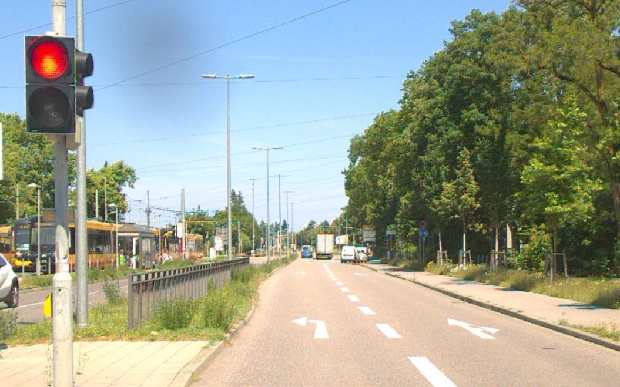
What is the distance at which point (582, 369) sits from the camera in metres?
11.9

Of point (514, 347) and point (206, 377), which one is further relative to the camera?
point (514, 347)

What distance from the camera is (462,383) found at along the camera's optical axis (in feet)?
34.8

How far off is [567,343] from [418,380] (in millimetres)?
5284

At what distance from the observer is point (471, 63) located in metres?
59.0

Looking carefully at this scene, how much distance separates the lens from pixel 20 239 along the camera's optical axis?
6613cm

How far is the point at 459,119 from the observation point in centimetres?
5995

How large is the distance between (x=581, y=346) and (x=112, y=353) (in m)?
7.23

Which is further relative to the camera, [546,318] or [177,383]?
[546,318]

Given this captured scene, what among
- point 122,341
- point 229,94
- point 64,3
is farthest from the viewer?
point 229,94

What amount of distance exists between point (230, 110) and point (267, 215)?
29.3 m

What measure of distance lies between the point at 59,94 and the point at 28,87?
24 centimetres

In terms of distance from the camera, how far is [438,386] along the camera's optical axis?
10353mm

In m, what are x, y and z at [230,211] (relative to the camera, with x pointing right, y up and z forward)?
(-3.47, -0.75, 41.80)

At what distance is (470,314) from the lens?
2225 cm

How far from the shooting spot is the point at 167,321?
15.5 metres

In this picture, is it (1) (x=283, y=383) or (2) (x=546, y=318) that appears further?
(2) (x=546, y=318)

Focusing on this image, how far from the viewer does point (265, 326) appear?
60.8 feet

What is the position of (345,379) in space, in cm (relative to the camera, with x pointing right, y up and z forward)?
(41, -205, 1087)

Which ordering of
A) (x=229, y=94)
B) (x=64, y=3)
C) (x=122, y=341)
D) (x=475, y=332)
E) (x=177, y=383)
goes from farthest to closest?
(x=229, y=94), (x=475, y=332), (x=122, y=341), (x=177, y=383), (x=64, y=3)

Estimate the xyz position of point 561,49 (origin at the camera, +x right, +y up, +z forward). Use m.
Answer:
(9.00, 4.91, 34.02)

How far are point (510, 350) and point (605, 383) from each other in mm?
3547

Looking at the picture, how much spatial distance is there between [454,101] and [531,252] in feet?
47.7
